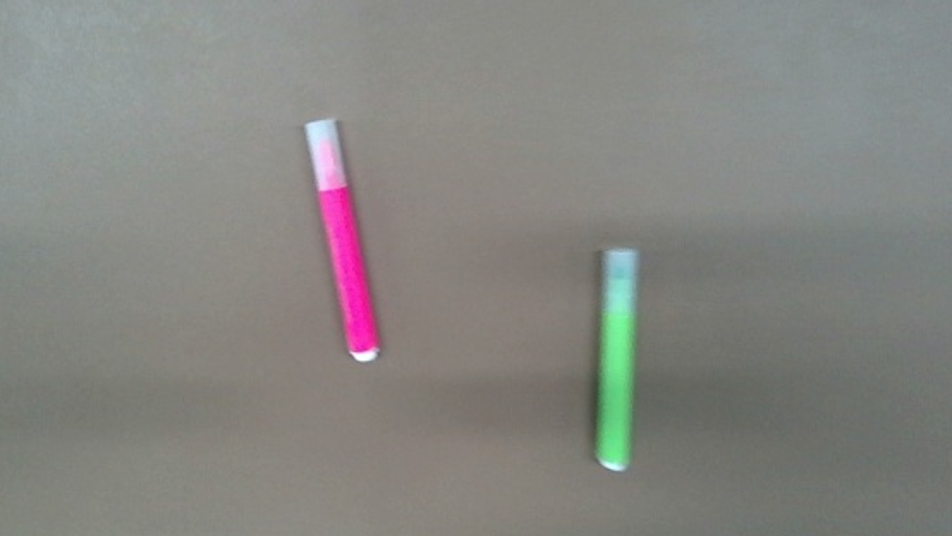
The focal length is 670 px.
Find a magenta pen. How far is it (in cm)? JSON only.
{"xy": [339, 219], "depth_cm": 36.0}
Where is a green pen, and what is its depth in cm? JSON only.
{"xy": [617, 261], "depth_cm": 36.7}
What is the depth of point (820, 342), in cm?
38.2
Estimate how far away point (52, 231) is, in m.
0.37
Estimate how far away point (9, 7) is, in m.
0.34
